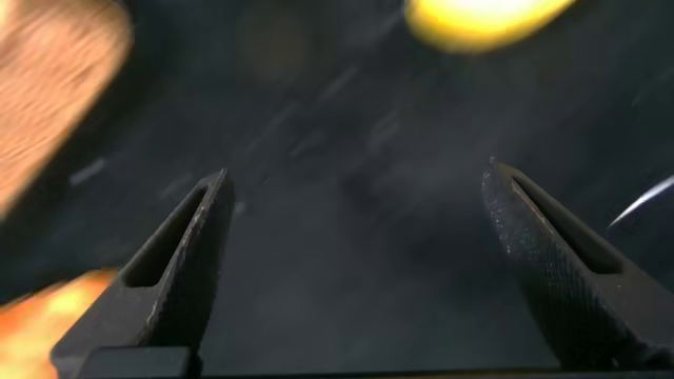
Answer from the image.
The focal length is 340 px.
What distance separates pixel <311, 274> from the camera (cm)? -> About 20.2 cm.
How far away from the viewer does pixel <528, 138> sit (cm)? -> It's about 18.5 cm away.
depth of pixel <400, 319>
Answer in cm. -> It's roughly 20.1 cm from the lens.
Find the depth of pixel <252, 41>. Answer in cm. -> 18.9 cm, roughly.
